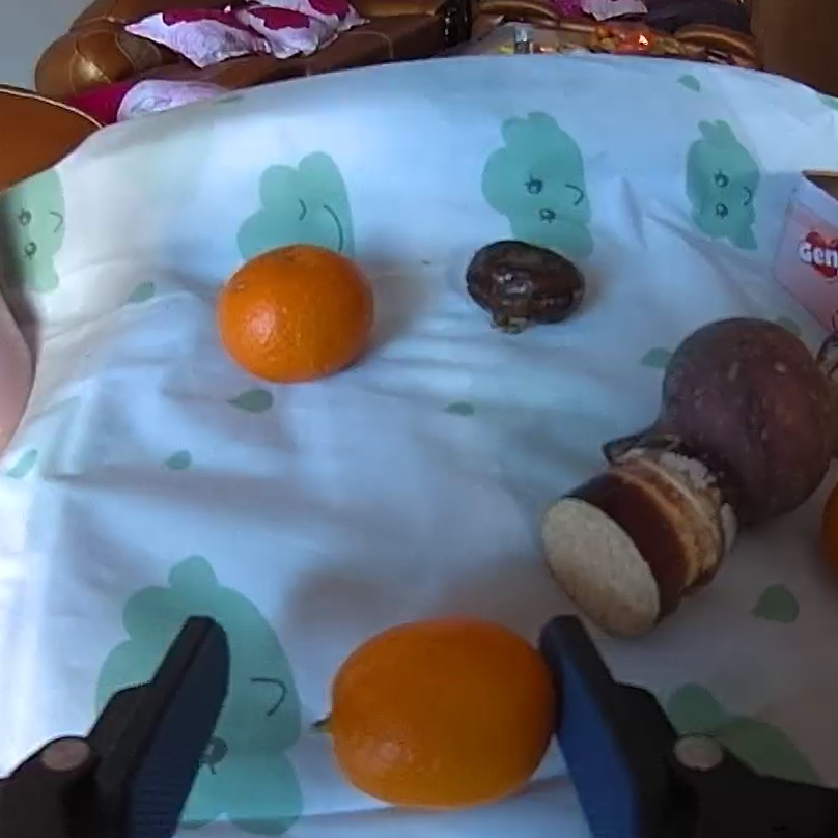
Leave the rightmost of the two items and take the other. Which one gets taken, the dark round fruit at <522, 281> or the orange at <297, 313>? -> the orange
If the image is turned a quarter turn clockwise, does the dark round fruit at <522, 281> end up lower or higher than the orange at <297, 313>? -> lower
